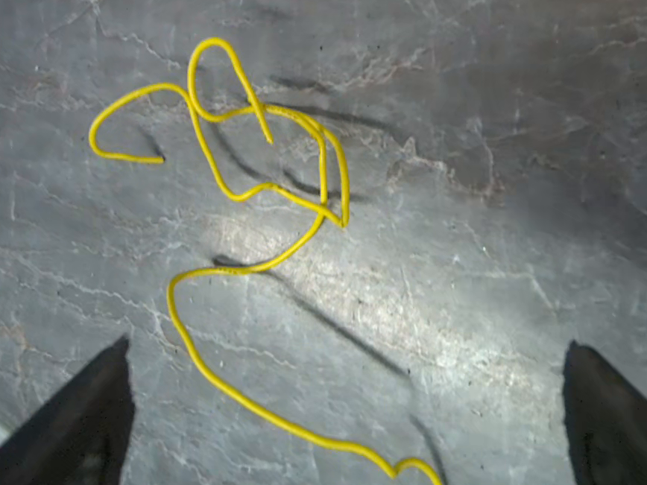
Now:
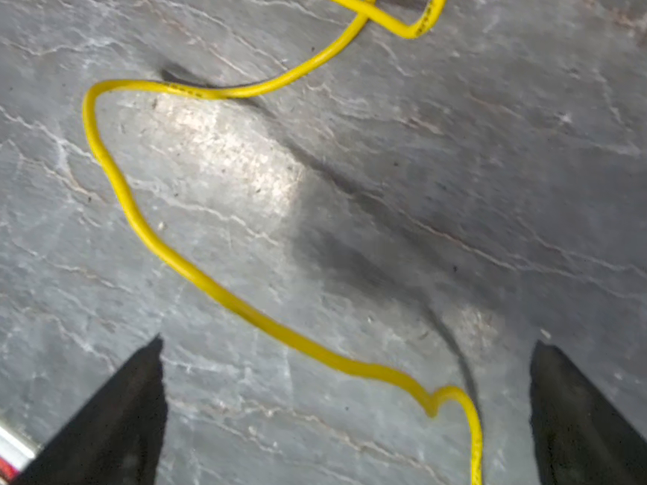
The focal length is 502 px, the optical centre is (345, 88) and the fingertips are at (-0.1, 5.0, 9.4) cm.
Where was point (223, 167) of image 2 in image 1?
[256, 319]
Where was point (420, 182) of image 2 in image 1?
[376, 313]
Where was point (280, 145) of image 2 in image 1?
[288, 299]
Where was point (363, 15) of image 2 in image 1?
[319, 213]
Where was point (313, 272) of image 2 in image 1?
[320, 385]
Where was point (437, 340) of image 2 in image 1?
[408, 426]
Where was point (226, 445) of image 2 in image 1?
out of view
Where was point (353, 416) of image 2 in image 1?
out of view
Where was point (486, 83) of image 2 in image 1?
[403, 242]
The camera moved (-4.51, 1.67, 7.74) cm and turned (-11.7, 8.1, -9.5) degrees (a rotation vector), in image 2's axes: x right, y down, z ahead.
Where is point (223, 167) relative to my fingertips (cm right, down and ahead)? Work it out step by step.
Match in image 1: (256, 319)
Lens distortion: small
With the camera's turn undone = (256, 319) rotated by (11.7, -8.1, 9.5) degrees = (161, 188)
Parallax in x = 161 - 223 = -62 px
Pixels from centre = 161 - 345 = -184 px
Depth = (focal length * move right - pixels from centre * move ahead) / parallax = (502 * (-4.51) - (-184) * 7.74) / (-62) = (-2264.02 - (-1424.16)) / (-62) = -839.86 / (-62) = 13.5 cm
Right of the camera = (x - centre x) * depth / focal length = (223 - 345) * 13.5 / 502 = -3.3 cm
Down from the camera = (y - centre y) * depth / focal length = (167 - 88) * 13.5 / 502 = 2.1 cm
Offset = (right, down, depth) - fingertips = (-3.3, 2.1, 13.5) - (-0.1, 5.0, 9.4) = (-3.2, -2.9, 4.1) cm
Would the fingertips close on that exact spot? no
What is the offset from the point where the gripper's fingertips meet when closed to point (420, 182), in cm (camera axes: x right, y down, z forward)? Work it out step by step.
Match in image 1: (376, 313)
Lens distortion: small
With the camera's turn undone = (376, 313) rotated by (11.7, -8.1, 9.5) degrees = (278, 196)
Parallax in x = 278 - 420 = -142 px
Pixels from centre = 278 - 345 = -67 px
Depth = (focal length * move right - pixels from centre * move ahead) / parallax = (502 * (-4.51) - (-67) * 7.74) / (-142) = (-2264.02 - (-518.58)) / (-142) = -1745.44 / (-142) = 12.3 cm
Right of the camera = (x - centre x) * depth / focal length = (420 - 345) * 12.3 / 502 = 1.8 cm
Down from the camera = (y - centre y) * depth / focal length = (182 - 88) * 12.3 / 502 = 2.3 cm
Offset = (right, down, depth) - fingertips = (1.8, 2.3, 12.3) - (-0.1, 5.0, 9.4) = (1.9, -2.7, 2.9) cm
Would the fingertips close on that exact spot? no
